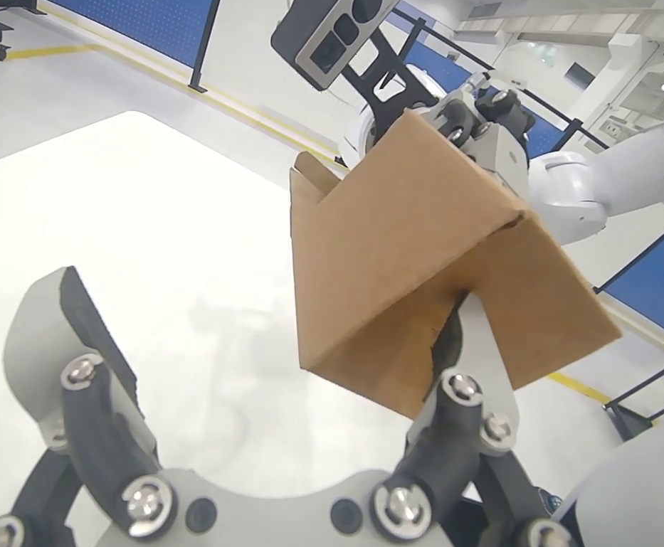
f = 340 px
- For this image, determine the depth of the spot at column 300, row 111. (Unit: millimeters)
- ~2917 millimeters
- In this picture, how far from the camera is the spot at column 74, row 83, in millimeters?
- ~1848 millimeters
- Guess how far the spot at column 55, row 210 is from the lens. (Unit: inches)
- ~13.4 inches
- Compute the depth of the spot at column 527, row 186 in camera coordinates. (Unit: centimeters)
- ~14.8 centimeters
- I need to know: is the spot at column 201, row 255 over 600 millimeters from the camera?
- No
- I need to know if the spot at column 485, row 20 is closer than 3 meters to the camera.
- No
